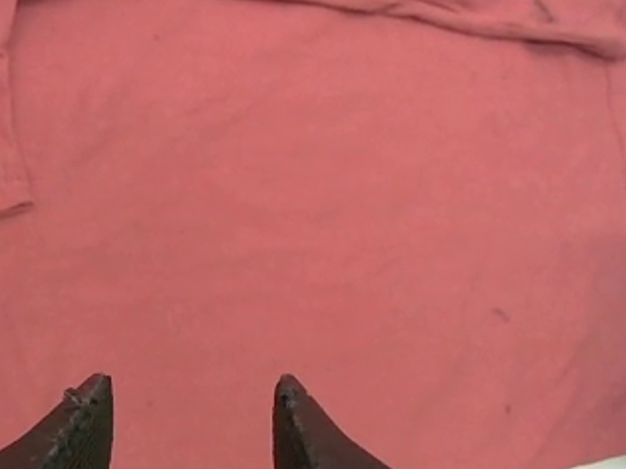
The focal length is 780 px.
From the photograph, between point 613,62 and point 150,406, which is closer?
point 150,406

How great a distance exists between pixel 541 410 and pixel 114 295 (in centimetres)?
24.7

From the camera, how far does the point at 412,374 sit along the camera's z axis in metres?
0.402

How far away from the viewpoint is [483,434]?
1.358 ft

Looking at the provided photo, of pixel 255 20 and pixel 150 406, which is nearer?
pixel 150 406

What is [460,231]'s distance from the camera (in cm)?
44.2

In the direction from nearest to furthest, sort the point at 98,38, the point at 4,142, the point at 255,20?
the point at 4,142
the point at 98,38
the point at 255,20

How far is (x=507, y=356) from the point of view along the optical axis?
435mm

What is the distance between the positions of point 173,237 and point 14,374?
0.314ft

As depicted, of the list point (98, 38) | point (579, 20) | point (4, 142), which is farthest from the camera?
point (579, 20)

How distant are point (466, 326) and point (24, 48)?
26.3 cm

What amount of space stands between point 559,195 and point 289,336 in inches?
8.16

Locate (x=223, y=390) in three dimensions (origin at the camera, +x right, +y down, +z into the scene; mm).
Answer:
(-41, 72, 349)

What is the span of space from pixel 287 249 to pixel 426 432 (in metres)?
0.118

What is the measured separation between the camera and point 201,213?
36.7 cm

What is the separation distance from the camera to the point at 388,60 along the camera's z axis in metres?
0.448

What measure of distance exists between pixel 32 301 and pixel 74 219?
0.041m

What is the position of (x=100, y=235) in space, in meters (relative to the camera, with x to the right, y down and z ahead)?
(-0.095, 0.001, 0.339)

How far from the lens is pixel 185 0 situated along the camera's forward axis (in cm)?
39.2

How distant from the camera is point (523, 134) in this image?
48.4cm

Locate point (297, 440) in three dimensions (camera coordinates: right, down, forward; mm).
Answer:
(-2, 31, 114)

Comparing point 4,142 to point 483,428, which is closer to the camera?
point 4,142

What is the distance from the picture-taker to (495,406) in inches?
16.63
